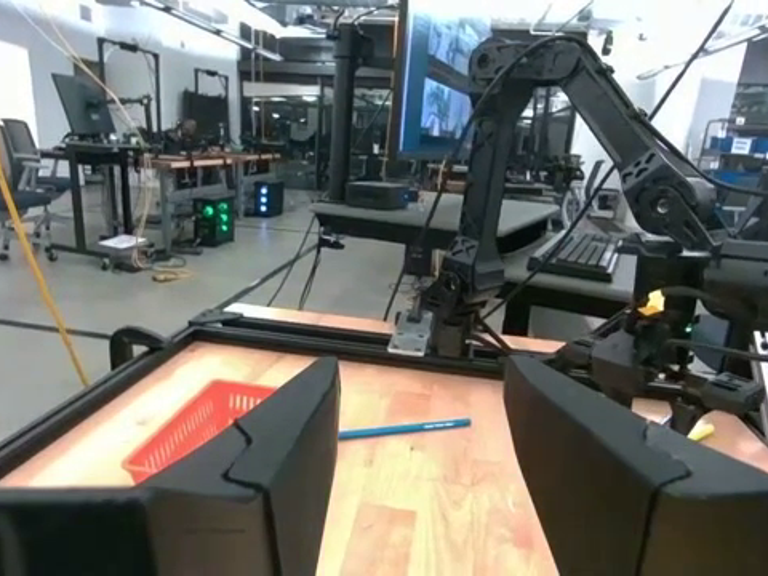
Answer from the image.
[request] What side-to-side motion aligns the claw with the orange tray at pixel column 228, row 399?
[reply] left: 16.1 cm
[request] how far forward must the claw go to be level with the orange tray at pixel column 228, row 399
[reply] around 34.4 cm
